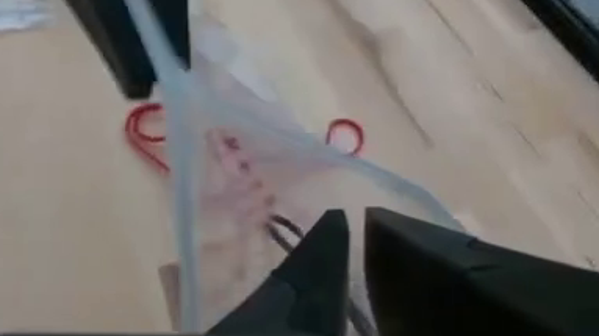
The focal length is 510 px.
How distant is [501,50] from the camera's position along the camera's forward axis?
39.6cm

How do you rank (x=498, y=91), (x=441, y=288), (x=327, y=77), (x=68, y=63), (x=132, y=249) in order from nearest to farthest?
1. (x=441, y=288)
2. (x=132, y=249)
3. (x=68, y=63)
4. (x=327, y=77)
5. (x=498, y=91)

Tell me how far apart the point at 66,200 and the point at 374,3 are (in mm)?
271

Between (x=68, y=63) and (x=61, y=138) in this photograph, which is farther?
(x=68, y=63)

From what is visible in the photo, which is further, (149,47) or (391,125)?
(391,125)

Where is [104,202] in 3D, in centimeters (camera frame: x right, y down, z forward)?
(-9.7, 1.7, 25.3)

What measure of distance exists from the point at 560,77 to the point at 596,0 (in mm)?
1142

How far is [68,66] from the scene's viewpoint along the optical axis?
0.297 meters

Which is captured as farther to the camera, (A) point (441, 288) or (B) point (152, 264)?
(B) point (152, 264)

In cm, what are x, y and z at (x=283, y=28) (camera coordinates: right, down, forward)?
(-1.1, -9.9, 35.6)

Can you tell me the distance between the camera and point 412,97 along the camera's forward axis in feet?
1.125

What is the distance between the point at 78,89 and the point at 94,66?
21 mm

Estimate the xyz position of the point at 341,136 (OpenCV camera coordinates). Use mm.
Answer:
(26, -19, 310)

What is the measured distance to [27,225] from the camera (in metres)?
0.238

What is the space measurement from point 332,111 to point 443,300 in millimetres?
260

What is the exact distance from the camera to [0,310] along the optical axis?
215 mm

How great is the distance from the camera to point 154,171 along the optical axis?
0.269m

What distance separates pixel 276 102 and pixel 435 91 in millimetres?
117

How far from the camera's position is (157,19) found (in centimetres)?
7.8

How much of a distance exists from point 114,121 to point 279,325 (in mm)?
252

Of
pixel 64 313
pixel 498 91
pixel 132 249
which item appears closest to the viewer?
pixel 64 313

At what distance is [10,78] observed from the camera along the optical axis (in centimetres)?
28.3

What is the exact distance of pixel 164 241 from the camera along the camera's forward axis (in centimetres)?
24.8
